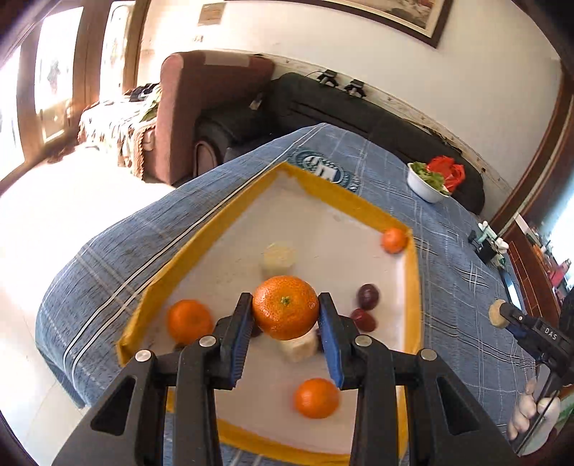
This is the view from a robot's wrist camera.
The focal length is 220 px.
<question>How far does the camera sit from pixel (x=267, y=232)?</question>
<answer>263mm</answer>
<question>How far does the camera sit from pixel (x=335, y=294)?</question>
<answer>233mm</answer>
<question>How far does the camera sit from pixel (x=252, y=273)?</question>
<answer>220mm</answer>
